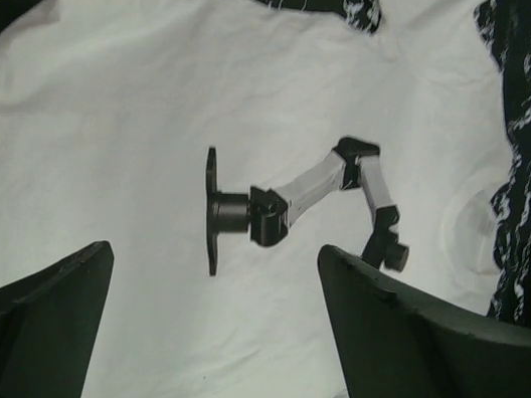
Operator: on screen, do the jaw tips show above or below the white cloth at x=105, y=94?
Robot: below
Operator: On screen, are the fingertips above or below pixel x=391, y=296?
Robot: above
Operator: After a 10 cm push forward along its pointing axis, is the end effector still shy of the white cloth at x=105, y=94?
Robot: yes
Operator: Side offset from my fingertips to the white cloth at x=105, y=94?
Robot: 102 mm left
